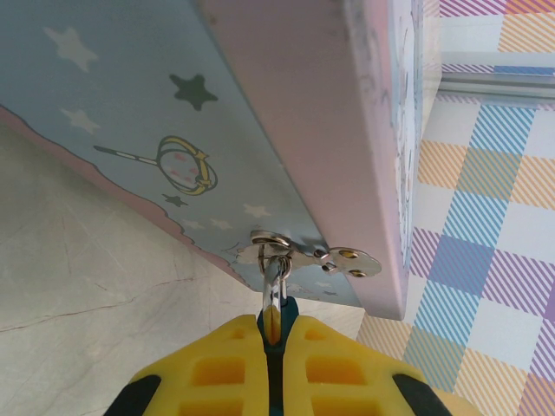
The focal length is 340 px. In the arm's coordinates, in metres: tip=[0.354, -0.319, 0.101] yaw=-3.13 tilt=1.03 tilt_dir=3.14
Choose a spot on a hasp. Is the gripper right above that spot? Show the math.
Hasp: pixel (308, 253)
Where the gripper would land: (98, 256)
Offset right in the picture ~ 0.016 m
Offset up in the picture ~ 0.019 m
Picture right, in the arm's axes = (cos(yaw), sin(yaw)) = (cos(-3.13), sin(-3.13)) = (-1.000, -0.012)
Picture up, in the arm's axes = (-sin(yaw), cos(yaw)) = (0.012, -1.000)
Move = offset right * picture right + offset up * picture up = 0.016 * (-1.000, -0.012) + 0.019 * (0.012, -1.000) = (-0.016, -0.019) m
Goal = tip + move = (0.354, -0.319) + (-0.016, -0.019) = (0.338, -0.338) m
Distance to move = sqrt((-0.016)**2 + (-0.019)**2) = 0.025 m
Lined up (within 0.02 m)? 0.025 >= 0.02, so no
